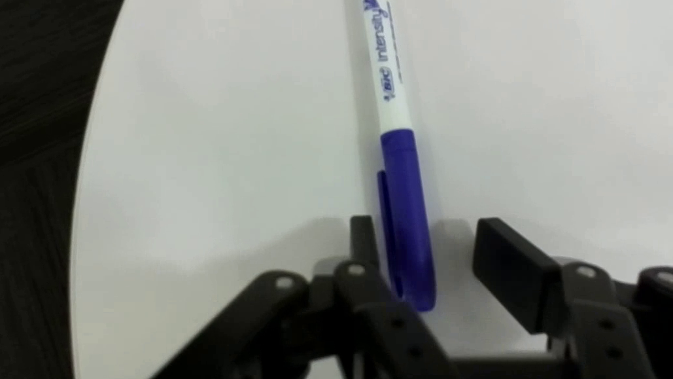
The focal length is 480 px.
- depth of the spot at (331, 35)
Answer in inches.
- Around 7.6 inches
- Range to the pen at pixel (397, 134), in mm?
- Around 170 millimeters
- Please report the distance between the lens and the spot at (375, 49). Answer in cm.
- Around 17.9 centimeters
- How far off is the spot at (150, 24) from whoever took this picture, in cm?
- Around 20.3 centimeters
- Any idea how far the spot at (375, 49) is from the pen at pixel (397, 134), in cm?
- Around 3.4 centimeters
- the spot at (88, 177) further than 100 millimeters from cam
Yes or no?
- Yes
